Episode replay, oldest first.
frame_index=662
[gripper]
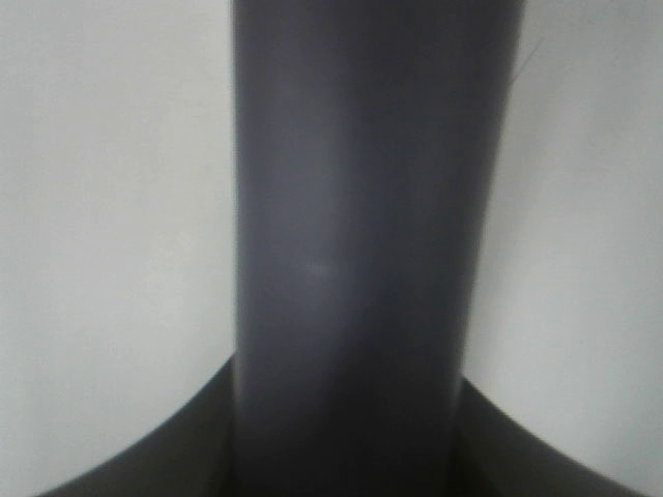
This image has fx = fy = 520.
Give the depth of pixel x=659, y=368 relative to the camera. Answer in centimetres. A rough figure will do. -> About 24 centimeters from the camera.
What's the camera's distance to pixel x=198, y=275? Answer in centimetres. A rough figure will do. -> Roughly 24 centimeters.
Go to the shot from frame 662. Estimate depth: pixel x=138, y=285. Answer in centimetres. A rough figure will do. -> 25 centimeters, roughly.
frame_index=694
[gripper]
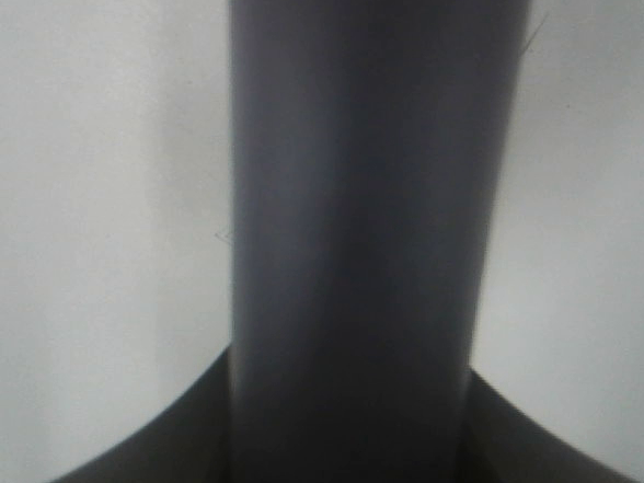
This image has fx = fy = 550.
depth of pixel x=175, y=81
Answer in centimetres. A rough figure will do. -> The camera is 14 centimeters from pixel x=175, y=81.
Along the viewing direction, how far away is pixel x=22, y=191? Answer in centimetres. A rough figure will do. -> That's 15 centimeters.
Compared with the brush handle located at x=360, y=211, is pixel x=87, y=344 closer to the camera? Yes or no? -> no
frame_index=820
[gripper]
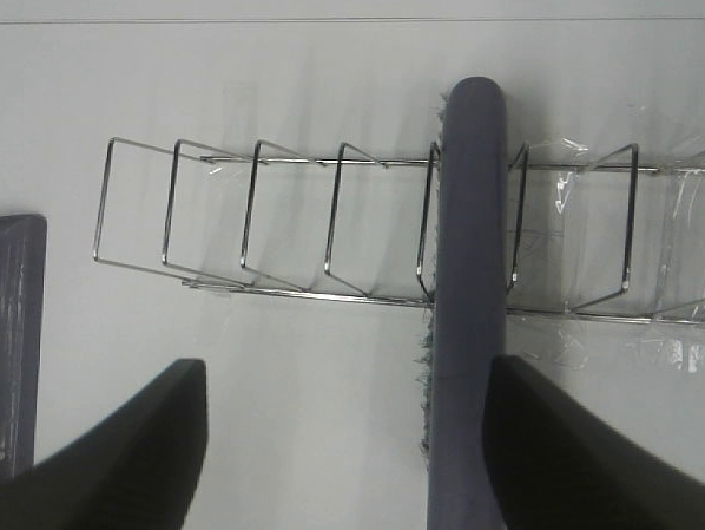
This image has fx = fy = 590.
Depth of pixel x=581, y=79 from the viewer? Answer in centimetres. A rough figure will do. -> 32 centimeters, roughly.
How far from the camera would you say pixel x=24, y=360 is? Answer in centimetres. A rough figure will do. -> Roughly 39 centimeters.
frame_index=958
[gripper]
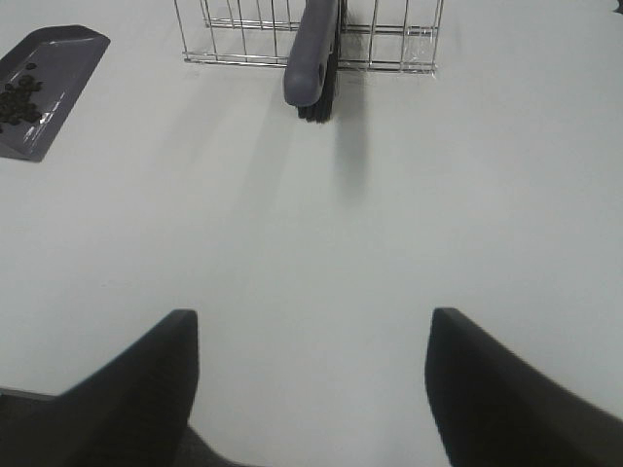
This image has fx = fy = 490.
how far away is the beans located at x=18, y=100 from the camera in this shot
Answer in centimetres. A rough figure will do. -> Approximately 55 centimeters.
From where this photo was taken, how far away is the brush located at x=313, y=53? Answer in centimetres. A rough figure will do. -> That's 36 centimeters.
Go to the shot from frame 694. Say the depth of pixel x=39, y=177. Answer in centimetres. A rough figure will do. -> Around 15 centimeters.
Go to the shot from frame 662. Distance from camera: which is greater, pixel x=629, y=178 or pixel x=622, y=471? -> Pixel x=622, y=471 is further away.
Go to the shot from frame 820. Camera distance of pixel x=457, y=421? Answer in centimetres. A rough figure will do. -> Looks like 23 centimeters.
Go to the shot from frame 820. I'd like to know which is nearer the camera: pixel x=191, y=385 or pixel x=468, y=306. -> Pixel x=191, y=385, it seems.
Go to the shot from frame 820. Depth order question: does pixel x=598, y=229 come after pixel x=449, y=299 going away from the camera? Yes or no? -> yes
